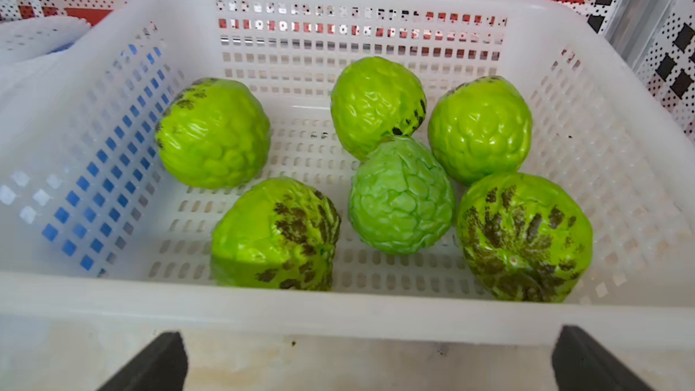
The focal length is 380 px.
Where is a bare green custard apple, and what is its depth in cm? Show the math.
Pixel: (276, 235)
Edge pixels: (214, 230), (338, 235)
Apparent span = sqrt((338 - 214)**2 + (235 - 230)**2) = 124 px
Actual span ~ 6.6 cm
Distance = focal length * actual span / apparent span = 380 * 6.6 / 124 = 20.2 cm
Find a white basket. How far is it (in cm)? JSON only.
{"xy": [61, 205], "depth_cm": 20.1}
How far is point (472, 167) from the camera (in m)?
0.27
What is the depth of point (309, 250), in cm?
19.5
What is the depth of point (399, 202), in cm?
22.1
